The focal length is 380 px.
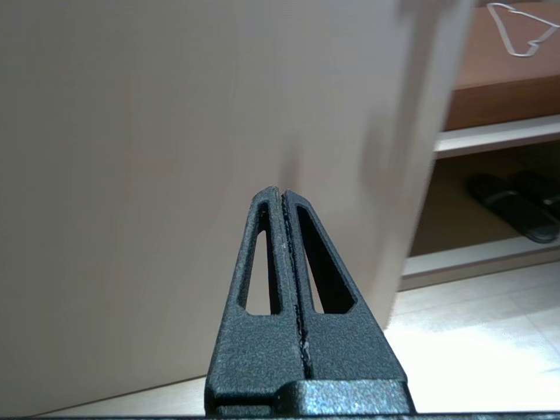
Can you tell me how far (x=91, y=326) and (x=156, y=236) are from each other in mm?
236

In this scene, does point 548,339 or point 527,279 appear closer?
point 548,339

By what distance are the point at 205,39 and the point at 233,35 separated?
30mm

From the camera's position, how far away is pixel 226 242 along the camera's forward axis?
1.926 ft

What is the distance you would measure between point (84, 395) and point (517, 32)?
122.5cm

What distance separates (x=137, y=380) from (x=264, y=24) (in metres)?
0.729

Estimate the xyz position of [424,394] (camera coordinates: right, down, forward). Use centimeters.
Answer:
(29.5, 37.7, 79.5)

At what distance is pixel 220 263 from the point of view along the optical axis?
0.612 m

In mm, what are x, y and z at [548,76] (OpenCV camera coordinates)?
(483, -241, 727)

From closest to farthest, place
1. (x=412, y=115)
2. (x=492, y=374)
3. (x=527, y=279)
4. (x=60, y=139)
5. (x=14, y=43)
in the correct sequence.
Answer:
(x=14, y=43)
(x=60, y=139)
(x=412, y=115)
(x=492, y=374)
(x=527, y=279)

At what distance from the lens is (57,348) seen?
647 millimetres

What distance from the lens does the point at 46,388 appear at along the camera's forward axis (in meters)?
0.717

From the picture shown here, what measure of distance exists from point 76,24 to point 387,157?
0.425 meters

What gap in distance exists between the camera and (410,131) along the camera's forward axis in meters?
0.547

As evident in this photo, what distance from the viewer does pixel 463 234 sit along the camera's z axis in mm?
1049

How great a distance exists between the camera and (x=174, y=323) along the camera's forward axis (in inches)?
26.88

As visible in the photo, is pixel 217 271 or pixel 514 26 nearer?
pixel 217 271

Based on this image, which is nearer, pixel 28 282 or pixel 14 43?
pixel 14 43

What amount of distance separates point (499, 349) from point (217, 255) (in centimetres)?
68.3

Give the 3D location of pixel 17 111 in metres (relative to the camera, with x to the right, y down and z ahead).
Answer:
(-0.284, -0.107, 0.387)

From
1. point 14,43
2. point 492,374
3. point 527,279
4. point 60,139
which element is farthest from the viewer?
point 527,279

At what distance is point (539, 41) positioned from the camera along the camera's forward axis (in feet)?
2.760

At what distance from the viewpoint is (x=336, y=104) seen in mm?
488
